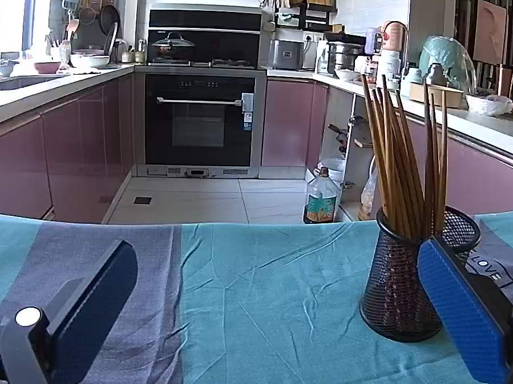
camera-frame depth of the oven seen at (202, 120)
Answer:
234 centimetres
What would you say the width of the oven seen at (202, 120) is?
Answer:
85 centimetres
